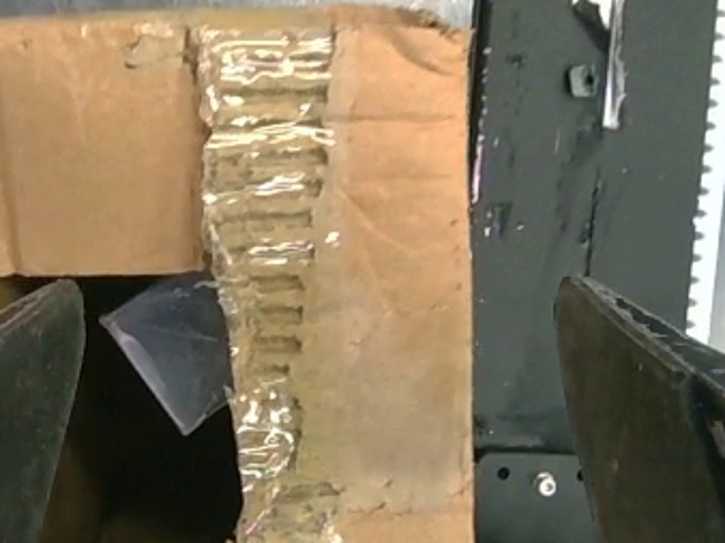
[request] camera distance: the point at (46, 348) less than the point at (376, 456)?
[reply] Yes.
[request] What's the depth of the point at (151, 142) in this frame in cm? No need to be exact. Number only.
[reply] 16
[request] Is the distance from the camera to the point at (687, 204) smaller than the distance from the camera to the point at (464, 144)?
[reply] No.
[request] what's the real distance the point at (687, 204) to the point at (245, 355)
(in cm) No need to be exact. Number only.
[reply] 31
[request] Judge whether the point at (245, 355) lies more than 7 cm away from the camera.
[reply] Yes.
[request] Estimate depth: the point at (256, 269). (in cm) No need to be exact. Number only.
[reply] 17
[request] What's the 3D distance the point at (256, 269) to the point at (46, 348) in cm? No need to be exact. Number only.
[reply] 5
